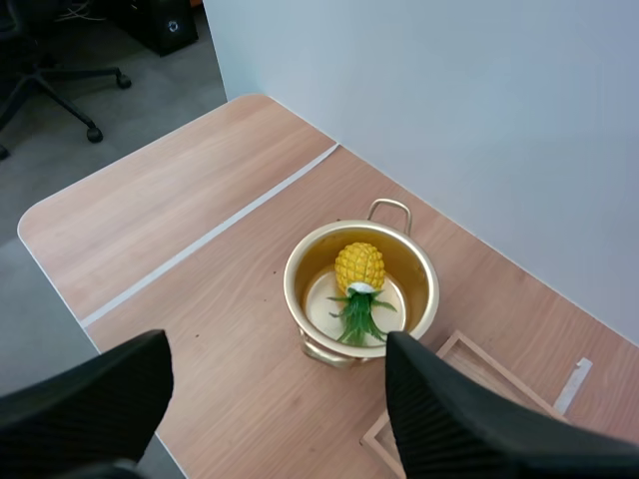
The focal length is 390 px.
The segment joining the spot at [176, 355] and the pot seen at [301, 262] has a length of 17.5 cm.
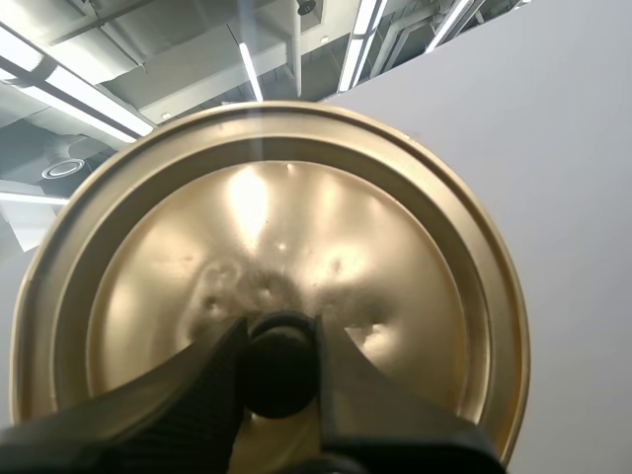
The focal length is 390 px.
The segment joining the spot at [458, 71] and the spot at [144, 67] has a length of 258.9 cm.
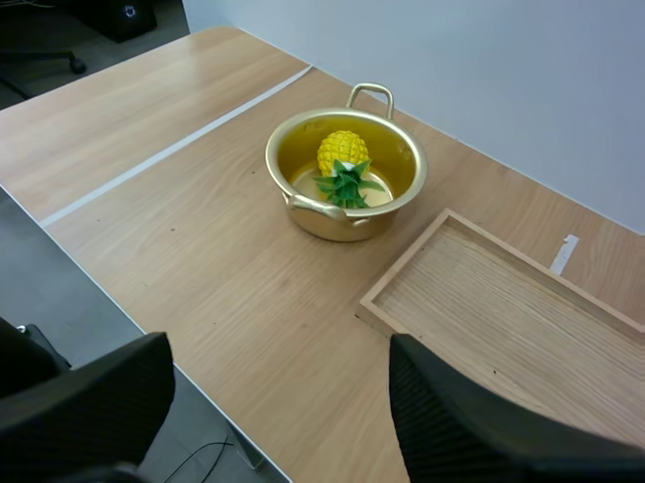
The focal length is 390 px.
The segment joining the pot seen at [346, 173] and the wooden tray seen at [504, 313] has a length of 21.0 cm.
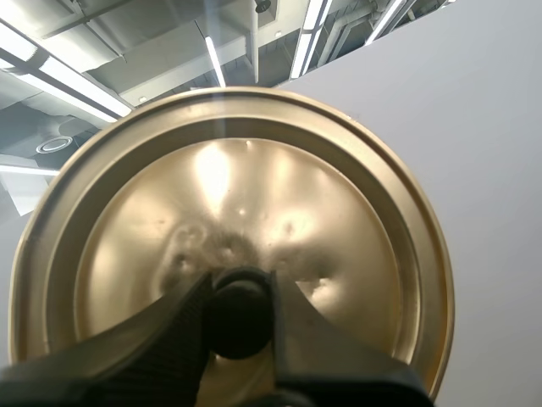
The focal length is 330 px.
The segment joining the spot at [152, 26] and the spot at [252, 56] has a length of 120.3 cm.
